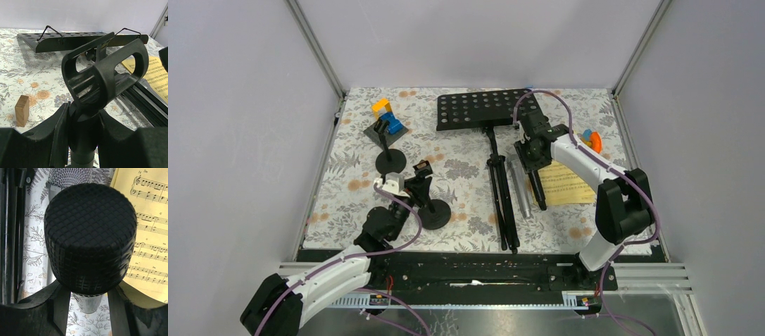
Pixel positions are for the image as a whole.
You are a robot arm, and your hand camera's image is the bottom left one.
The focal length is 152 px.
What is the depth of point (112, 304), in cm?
10.3
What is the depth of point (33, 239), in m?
0.215
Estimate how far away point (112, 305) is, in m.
0.101
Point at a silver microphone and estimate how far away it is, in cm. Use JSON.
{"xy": [69, 176], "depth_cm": 14.2}
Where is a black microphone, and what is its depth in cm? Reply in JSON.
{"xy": [90, 234], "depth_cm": 7.1}
